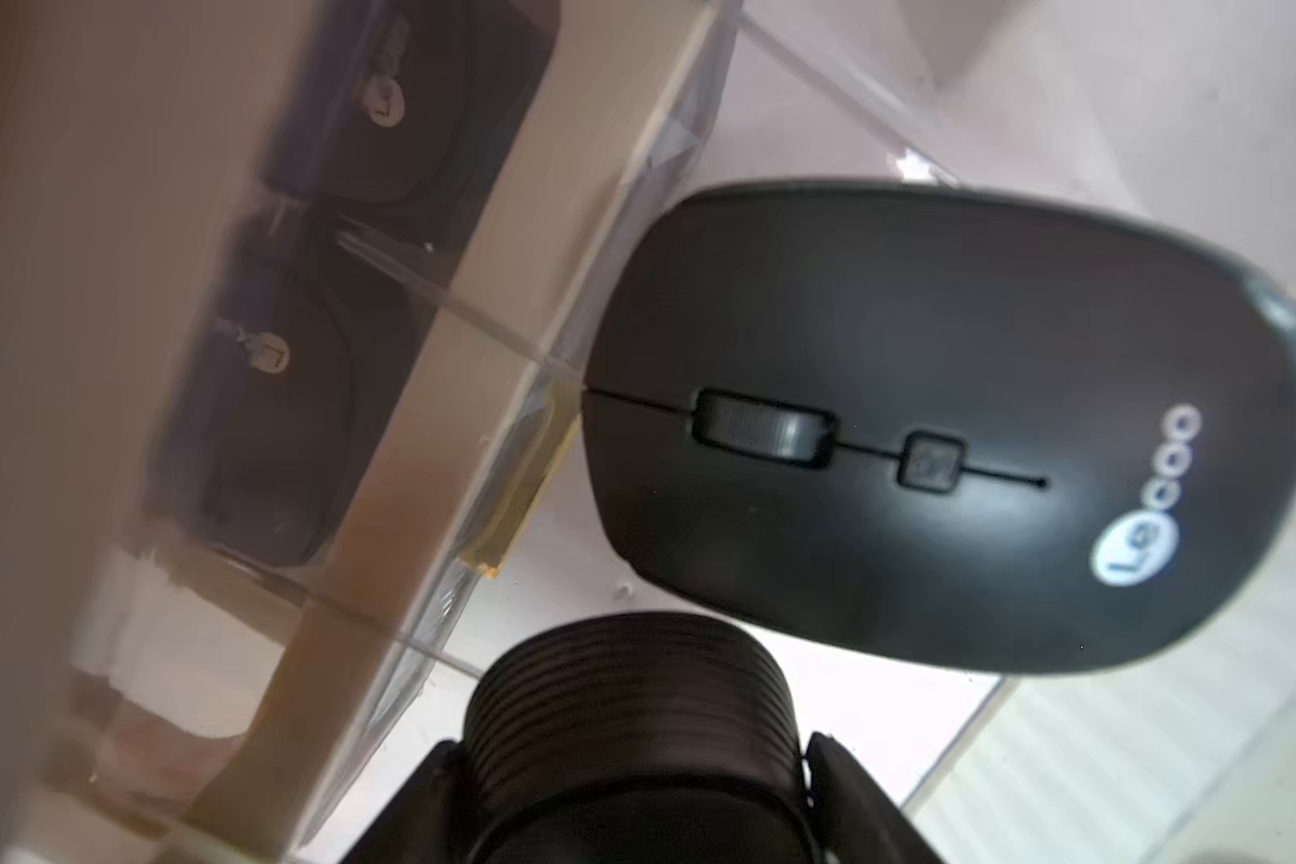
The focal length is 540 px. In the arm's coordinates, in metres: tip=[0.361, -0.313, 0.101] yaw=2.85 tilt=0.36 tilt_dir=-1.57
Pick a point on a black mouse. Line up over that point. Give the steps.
Black mouse: pixel (952, 420)
Going straight down, the gripper lands at: (633, 773)
Gap right in the picture ≈ 0.042 m
Gap up in the picture ≈ 0.059 m
Picture right, in the arm's axes = (cos(yaw), sin(yaw)) = (cos(2.85), sin(2.85)) = (-0.958, 0.287)
Picture up, in the arm's axes = (-sin(yaw), cos(yaw)) = (-0.287, -0.958)
Move = gap right × picture right + gap up × picture up = 0.042 × (-0.958, 0.287) + 0.059 × (-0.287, -0.958) = (-0.057, -0.044) m
New position = tip + move = (0.361, -0.313) + (-0.057, -0.044) = (0.304, -0.357) m
Length of the move = √((-0.057)² + (-0.044)²) = 0.072 m
Lined up before the move (within 0.02 m)? 0.072 ≥ 0.02, so no
